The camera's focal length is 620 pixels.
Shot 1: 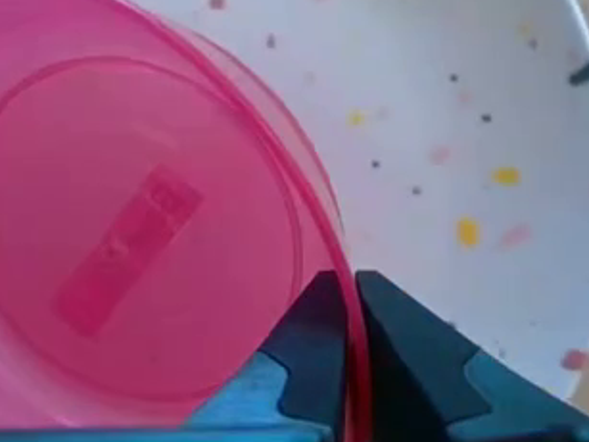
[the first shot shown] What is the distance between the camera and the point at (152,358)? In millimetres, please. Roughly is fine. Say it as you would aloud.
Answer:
One hundred forty-one millimetres.
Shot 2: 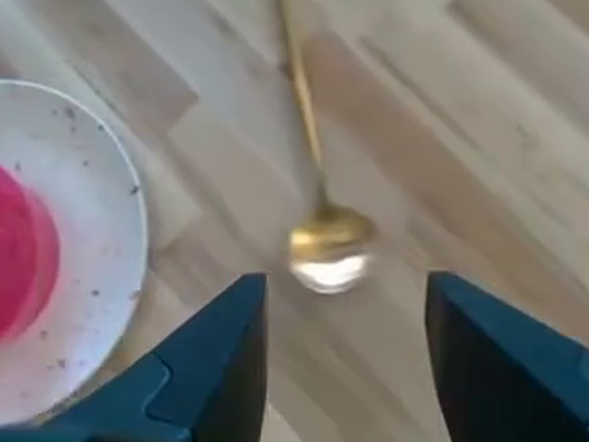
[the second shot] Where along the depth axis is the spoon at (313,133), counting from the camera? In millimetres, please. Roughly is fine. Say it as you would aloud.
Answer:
Three hundred fifty-three millimetres.
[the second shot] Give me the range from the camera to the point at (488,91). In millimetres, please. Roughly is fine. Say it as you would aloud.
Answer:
Three hundred forty-five millimetres.
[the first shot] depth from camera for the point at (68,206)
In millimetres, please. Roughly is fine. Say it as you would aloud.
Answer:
One hundred thirty-eight millimetres.
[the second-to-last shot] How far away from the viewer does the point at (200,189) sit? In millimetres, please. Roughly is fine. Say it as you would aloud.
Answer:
One hundred thirty-four millimetres.
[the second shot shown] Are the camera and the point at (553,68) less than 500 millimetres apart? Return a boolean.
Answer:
True
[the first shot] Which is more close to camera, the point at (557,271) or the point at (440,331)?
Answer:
The point at (440,331).
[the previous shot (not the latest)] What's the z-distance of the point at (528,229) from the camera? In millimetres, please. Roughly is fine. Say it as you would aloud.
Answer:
One hundred thirty-five millimetres.
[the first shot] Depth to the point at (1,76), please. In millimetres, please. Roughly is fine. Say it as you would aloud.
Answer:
One hundred twenty-eight millimetres.
